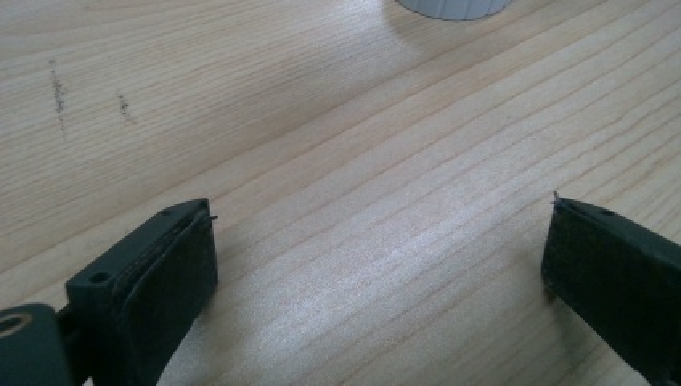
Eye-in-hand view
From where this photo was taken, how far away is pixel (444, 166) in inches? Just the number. 4.4
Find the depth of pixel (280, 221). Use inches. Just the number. 4.1
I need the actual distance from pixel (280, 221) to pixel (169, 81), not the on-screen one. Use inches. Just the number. 2.9
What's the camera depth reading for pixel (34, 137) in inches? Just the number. 4.7
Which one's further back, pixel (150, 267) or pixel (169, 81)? pixel (169, 81)
